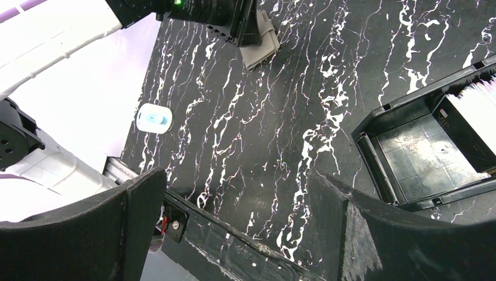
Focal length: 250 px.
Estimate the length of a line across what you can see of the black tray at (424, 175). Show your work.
Real size: about 11.9 cm
Edge pixels: (420, 89), (469, 196)
Size in the image = sqrt((469 - 420)^2 + (196 - 89)^2) = 118 px
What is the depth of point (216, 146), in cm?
54.8
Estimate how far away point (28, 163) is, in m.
0.349
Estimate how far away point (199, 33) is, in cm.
65.1
